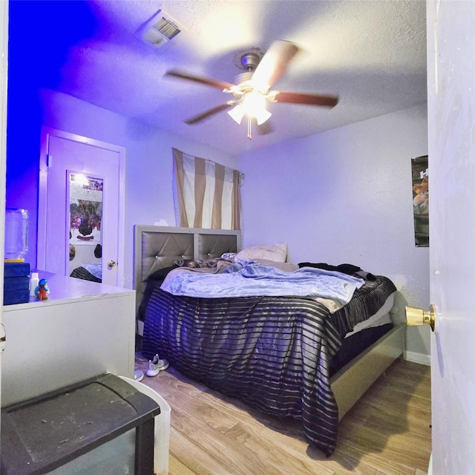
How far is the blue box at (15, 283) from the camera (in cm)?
91.3
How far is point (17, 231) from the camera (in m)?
1.597
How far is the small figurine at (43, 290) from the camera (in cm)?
102.2
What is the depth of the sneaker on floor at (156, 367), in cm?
227.5
